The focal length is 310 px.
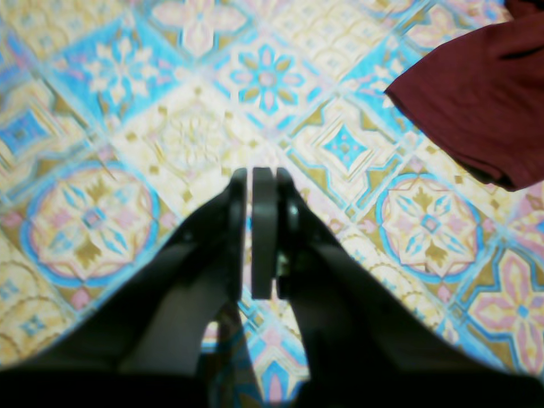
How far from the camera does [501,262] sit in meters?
0.241

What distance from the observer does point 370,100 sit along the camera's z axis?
0.912ft

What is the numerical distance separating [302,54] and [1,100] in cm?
24.9

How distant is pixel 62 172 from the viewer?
0.703 ft

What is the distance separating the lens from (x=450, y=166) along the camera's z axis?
0.873 ft

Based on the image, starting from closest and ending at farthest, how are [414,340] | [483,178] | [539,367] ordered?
[414,340] < [539,367] < [483,178]

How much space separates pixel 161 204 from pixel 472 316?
23.6 centimetres

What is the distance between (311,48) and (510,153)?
0.198 metres

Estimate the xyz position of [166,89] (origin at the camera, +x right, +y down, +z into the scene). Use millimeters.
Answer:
(-87, -94, 250)

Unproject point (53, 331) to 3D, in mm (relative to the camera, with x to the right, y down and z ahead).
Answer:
(-132, 77, 179)

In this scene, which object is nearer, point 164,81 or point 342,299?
point 342,299

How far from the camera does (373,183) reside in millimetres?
249

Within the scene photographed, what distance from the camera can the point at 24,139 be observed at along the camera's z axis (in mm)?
219

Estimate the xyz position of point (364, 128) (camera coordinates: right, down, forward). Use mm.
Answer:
(79, -64, 266)

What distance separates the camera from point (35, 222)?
7.85 inches

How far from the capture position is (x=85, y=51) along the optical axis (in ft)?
0.832

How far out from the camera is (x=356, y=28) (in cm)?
30.8

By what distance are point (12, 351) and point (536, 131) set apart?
16.96 inches

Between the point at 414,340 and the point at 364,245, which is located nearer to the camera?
the point at 414,340

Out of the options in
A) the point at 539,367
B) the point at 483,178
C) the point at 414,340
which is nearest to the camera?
the point at 414,340

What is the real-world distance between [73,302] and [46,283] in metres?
0.022

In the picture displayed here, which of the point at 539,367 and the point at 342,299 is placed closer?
the point at 342,299

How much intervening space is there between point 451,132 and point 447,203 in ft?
0.224
